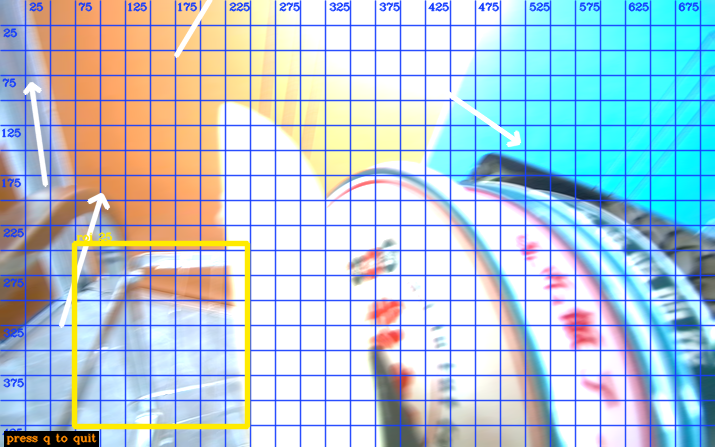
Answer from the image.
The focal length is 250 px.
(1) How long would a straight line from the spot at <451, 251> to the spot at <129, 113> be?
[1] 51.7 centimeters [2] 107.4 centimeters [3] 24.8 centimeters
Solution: [1]
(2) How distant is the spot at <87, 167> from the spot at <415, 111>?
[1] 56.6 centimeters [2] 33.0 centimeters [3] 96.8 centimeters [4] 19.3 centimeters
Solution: [1]
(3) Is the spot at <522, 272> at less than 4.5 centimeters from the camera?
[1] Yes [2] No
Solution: [2]
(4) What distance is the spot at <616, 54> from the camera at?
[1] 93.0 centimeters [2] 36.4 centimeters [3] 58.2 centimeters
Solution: [2]
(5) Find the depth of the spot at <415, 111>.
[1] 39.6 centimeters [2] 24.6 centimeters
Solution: [1]
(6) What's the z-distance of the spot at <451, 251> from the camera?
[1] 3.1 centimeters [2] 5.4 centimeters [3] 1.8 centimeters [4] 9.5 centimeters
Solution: [4]
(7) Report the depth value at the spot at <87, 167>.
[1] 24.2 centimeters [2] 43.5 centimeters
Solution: [2]
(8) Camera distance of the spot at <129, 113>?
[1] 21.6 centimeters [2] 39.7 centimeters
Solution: [2]
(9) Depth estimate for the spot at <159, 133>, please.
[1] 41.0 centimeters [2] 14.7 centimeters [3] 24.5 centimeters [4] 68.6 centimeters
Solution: [1]
